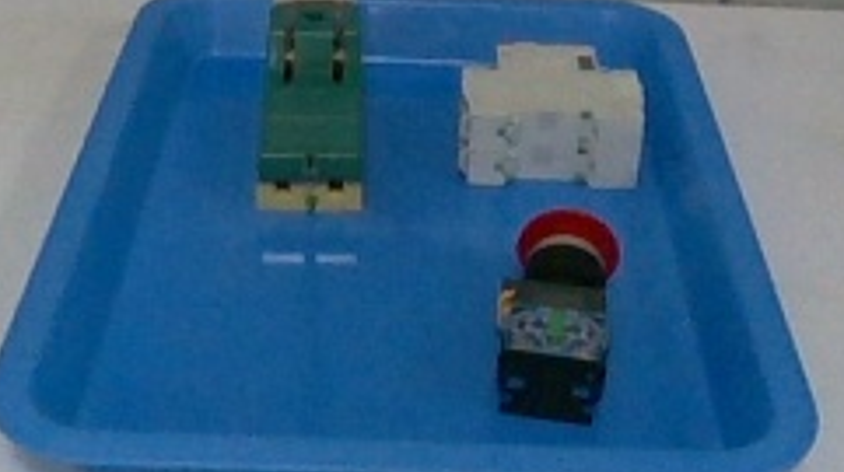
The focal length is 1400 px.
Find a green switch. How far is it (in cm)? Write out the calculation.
Pixel: (313, 99)
Opposite edges: (264, 92), (362, 92)
Span in pixels = 362 − 264 = 98 px
Actual span ≈ 4.2 cm
Depth = focal length × actual span ÷ span in pixels = 1400 × 4.2 ÷ 98 = 60.0 cm
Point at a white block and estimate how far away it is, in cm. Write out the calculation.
Pixel: (548, 117)
Opposite edges: (460, 115), (642, 115)
Span in pixels = 642 − 460 = 182 px
Actual span ≈ 7.6 cm
Depth = focal length × actual span ÷ span in pixels = 1400 × 7.6 ÷ 182 = 58.5 cm
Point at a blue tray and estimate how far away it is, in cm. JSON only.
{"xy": [145, 361], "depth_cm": 50.0}
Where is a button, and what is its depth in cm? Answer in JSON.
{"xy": [558, 309], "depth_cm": 47.7}
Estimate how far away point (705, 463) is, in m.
0.43
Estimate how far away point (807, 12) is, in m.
0.77
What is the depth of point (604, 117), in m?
0.59
